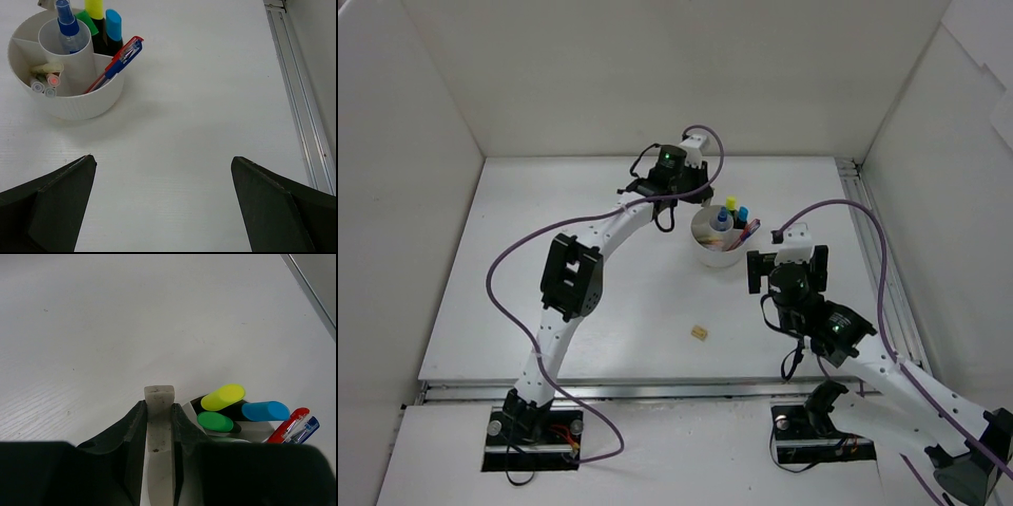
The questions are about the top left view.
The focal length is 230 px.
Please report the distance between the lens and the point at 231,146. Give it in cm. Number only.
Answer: 39.6
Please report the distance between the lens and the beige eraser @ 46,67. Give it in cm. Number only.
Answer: 27.8
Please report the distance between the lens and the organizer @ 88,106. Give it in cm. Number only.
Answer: 30.9
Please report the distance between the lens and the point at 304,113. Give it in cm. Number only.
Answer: 46.2
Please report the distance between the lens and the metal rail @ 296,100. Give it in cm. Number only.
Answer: 46.9
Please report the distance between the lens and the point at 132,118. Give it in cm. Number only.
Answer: 38.2
